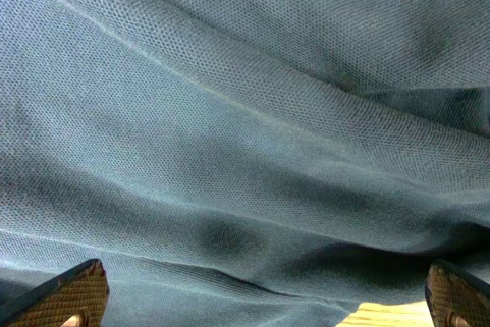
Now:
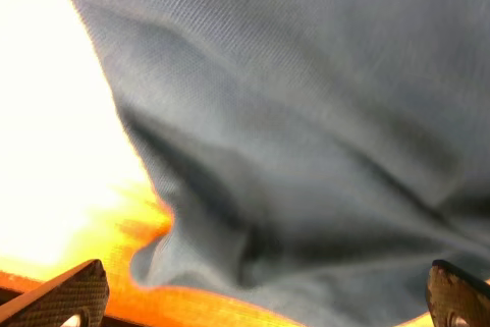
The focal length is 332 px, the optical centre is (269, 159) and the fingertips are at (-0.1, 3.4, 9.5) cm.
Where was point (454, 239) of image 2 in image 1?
[286, 300]
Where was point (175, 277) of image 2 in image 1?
out of view
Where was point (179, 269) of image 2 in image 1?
out of view
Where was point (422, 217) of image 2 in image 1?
[243, 289]
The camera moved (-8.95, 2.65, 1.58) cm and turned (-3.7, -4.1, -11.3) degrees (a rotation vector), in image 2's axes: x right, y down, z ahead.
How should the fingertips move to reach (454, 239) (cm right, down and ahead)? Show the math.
In image 1: (286, 300)
Lens distortion: small
With the camera's turn undone = (286, 300) rotated by (3.7, 4.1, 11.3) degrees = (284, 279)
Disparity in x = 284 - 454 = -170 px
Pixels from centre = 284 - 269 = 15 px
Depth = (focal length * move right - pixels from centre * move ahead) / disparity = (332 * (-8.95) - 15 * 1.58) / (-170) = (-2971.4 - 23.7) / (-170) = -2995.1 / (-170) = 17.6 cm
Right of the camera = (x - centre x) * depth / focal length = (454 - 269) * 17.6 / 332 = 9.8 cm
Down from the camera = (y - centre y) * depth / focal length = (239 - 159) * 17.6 / 332 = 4.2 cm
Offset = (right, down, depth) - fingertips = (9.8, 4.2, 17.6) - (-0.1, 3.4, 9.5) = (9.9, 0.8, 8.1) cm
Between the fingers? no
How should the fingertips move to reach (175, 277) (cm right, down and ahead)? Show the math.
In image 1: out of view, so can't triangulate
Estimated depth ≈ 17.7 cm
Right of the camera = (x - centre x) * depth / focal length = (175 - 269) * 17.7 / 332 = -5.0 cm
Down from the camera = (y - centre y) * depth / focal length = (277 - 159) * 17.7 / 332 = 6.3 cm
Offset = (right, down, depth) - fingertips = (-5.0, 6.3, 17.7) - (-0.1, 3.4, 9.5) = (-4.9, 2.9, 8.2) cm
Between the fingers? no
